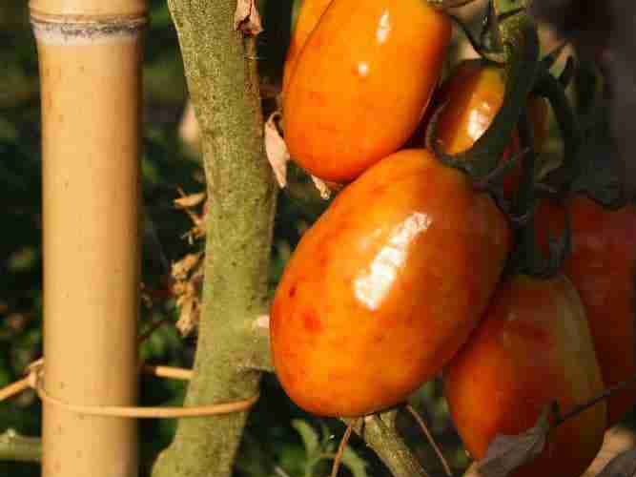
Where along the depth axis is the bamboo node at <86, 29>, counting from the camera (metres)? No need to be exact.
Approx. 0.47 metres.

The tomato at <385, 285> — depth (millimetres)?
Approx. 399 millimetres.

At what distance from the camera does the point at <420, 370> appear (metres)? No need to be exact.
Approx. 0.41 metres.

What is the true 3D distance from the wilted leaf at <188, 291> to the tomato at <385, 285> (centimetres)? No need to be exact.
Approx. 15 centimetres.

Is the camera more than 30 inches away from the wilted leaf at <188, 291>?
No.

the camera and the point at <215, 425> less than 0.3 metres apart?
No.

